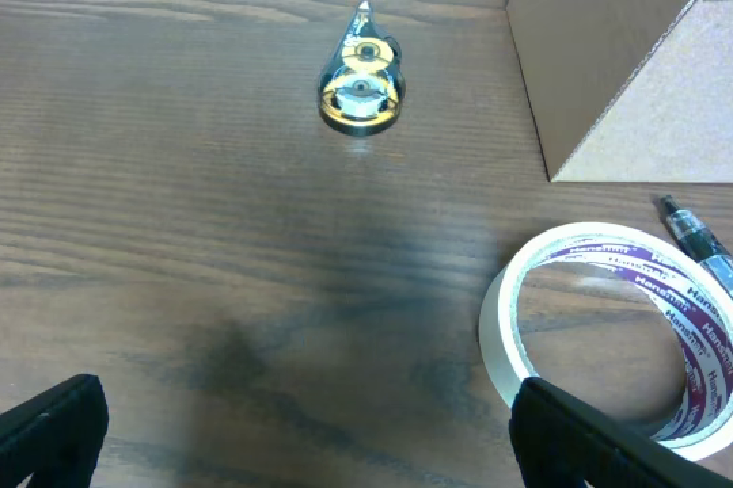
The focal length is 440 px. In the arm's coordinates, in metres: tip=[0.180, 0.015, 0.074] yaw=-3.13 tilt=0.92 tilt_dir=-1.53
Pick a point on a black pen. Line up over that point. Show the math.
Black pen: pixel (701, 244)
Where the gripper would land: (310, 429)
Error right in the picture ≈ 0.172 m
Error up in the picture ≈ 0.075 m
Picture right, in the arm's axes = (cos(yaw), sin(yaw)) = (cos(-3.13), sin(-3.13)) = (-1.000, -0.012)
Picture up, in the arm's axes = (-sin(yaw), cos(yaw)) = (0.012, -1.000)
Move = error right × picture right + error up × picture up = 0.172 × (-1.000, -0.012) + 0.075 × (0.012, -1.000) = (-0.171, -0.077) m
Target = tip + move = (0.180, 0.015) + (-0.171, -0.077) = (0.009, -0.062) m
Distance to move = √((-0.171)² + (-0.077)²) = 0.188 m
Lined up already (within 0.02 m)? 0.188 ≥ 0.02, so no
